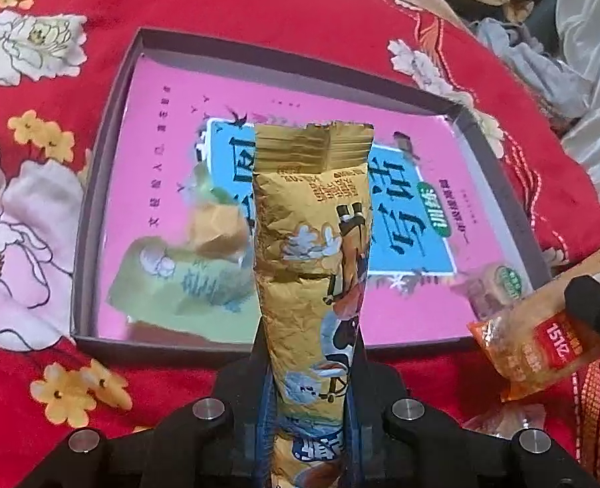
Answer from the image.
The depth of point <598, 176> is 120 cm.
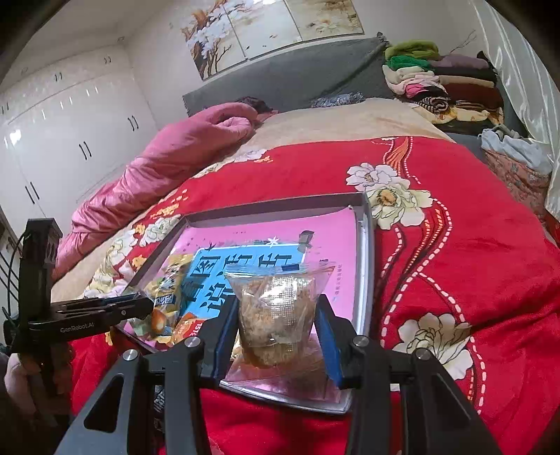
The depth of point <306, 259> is 23 cm.
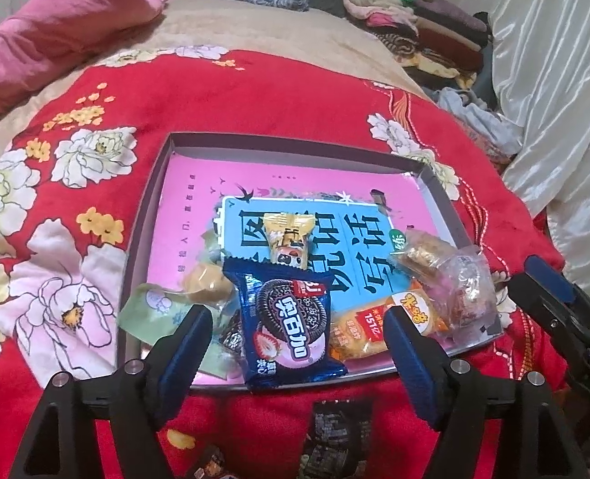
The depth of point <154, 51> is 42 cm.
